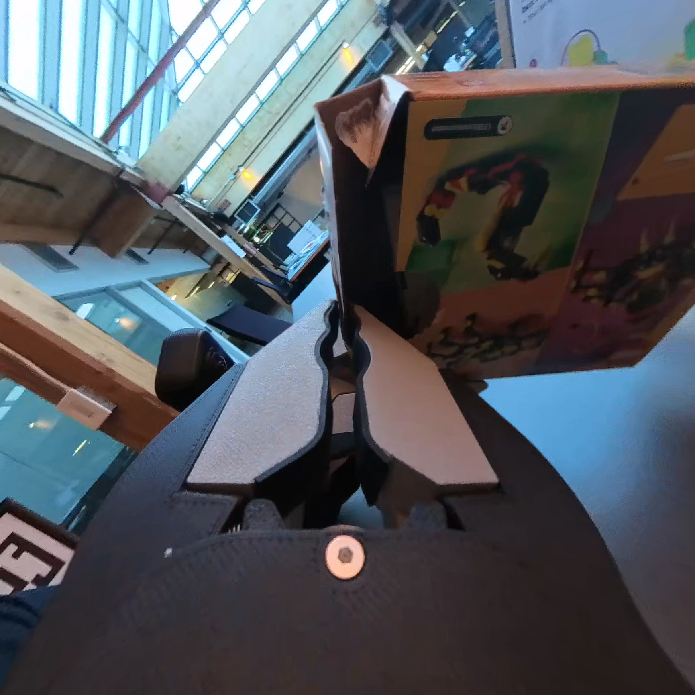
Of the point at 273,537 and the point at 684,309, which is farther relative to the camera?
the point at 684,309

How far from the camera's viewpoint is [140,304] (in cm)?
445.3

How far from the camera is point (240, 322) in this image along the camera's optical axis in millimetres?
1157

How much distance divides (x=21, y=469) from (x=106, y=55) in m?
4.973

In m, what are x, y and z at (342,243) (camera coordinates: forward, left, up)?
(0.115, 0.002, 0.038)

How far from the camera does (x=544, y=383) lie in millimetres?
270

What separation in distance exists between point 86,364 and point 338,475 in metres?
0.921

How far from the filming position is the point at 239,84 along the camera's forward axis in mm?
4194

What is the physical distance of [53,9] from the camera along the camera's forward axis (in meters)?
3.200

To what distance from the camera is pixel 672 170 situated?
10.2cm

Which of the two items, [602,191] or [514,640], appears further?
[602,191]

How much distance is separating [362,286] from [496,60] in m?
5.791

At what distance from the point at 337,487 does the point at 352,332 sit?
0.742ft

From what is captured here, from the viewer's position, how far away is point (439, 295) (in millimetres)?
132

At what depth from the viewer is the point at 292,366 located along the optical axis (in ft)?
0.313

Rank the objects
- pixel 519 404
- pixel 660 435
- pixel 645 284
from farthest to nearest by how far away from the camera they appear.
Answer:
pixel 519 404 > pixel 660 435 > pixel 645 284

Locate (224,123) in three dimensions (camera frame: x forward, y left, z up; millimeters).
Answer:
(4362, 1719, 3137)

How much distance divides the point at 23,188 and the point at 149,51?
304.6 centimetres

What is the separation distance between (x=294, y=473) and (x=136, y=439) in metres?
1.137

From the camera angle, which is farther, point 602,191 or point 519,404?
point 519,404

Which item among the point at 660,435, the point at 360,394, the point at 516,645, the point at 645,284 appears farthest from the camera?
the point at 660,435

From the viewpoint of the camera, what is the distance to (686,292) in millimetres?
146

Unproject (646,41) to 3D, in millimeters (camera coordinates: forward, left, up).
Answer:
(168, -159, 164)
